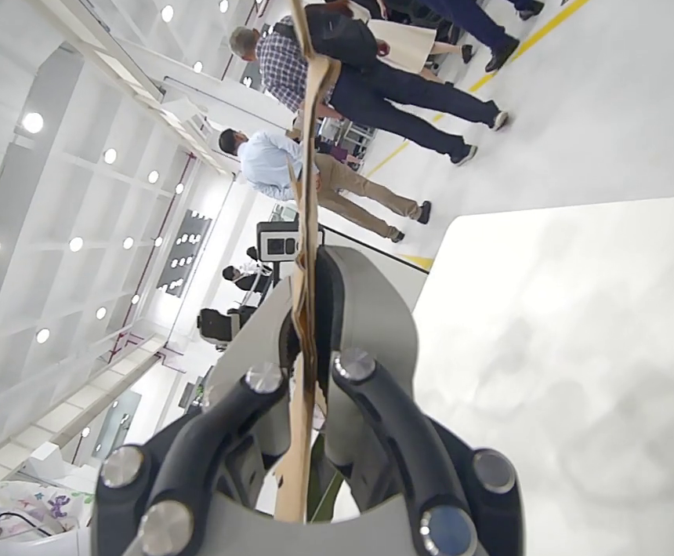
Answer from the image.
Estimate how far the surface at column 331, row 377 lies from the surface at column 628, row 170 in the physical scene. Use m. Answer: 1.44
What's the as-the-crow-flies distance from the surface at column 145, row 318 to the surface at column 672, row 116? Use m. Answer: 7.01
What's the camera depth reading for the surface at column 577, row 81? Use m. Answer: 1.53
What is the distance between the camera and the surface at column 672, row 116? Use m. Answer: 1.03
From where the camera sits, does the surface at column 505, row 228 lie nearer than the surface at column 409, row 336? Write 1 for yes and 0 for no. Answer: 0
From the camera's viewpoint, is the surface at column 331, row 377 closer in than the surface at column 145, row 318? Write 1 for yes and 0 for no. Answer: 1
Can you tell how far the surface at column 628, row 170 is from the camera? Use m. Answer: 1.13
Checking: how far is the surface at column 505, row 228 from the surface at column 577, row 81? Use m. Answer: 1.53
